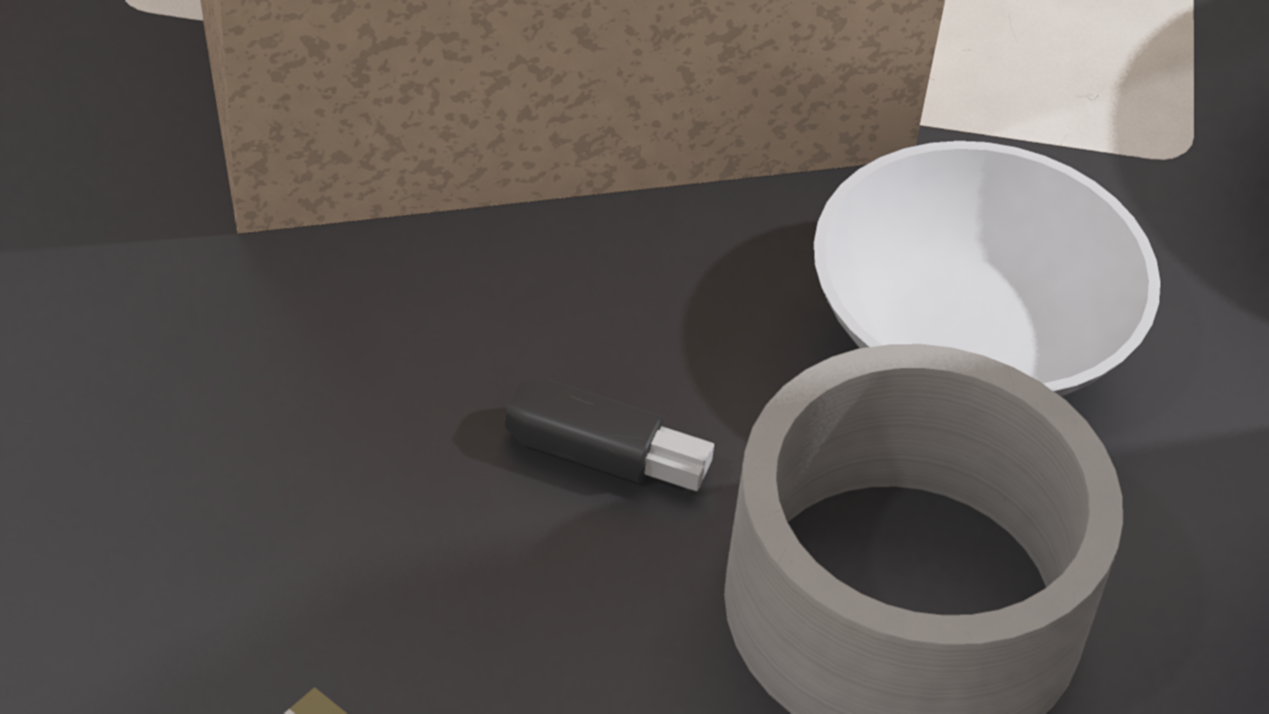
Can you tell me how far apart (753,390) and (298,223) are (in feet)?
0.456

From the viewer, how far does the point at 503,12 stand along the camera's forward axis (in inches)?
26.85

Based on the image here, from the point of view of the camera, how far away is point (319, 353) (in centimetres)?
69.6

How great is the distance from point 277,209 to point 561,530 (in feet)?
0.433

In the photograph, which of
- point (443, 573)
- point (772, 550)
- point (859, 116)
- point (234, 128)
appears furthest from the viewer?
point (859, 116)

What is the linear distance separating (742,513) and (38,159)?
25.0 centimetres

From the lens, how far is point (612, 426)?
26.27 inches

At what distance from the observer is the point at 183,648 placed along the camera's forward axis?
63.0 cm

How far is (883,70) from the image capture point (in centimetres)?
73.0

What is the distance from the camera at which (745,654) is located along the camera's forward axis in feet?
2.087

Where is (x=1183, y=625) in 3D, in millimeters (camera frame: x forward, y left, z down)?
(654, -140, 69)

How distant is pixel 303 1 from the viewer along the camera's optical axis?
66.4 centimetres

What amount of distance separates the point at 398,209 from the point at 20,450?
0.427ft

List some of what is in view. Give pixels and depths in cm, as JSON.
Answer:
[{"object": "bowl", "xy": [988, 261], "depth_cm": 72.9}]

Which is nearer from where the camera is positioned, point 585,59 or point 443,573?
point 443,573

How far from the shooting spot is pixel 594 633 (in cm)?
64.0

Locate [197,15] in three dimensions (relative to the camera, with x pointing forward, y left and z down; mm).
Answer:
(782, 134, -104)

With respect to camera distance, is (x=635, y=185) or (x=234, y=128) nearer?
(x=234, y=128)
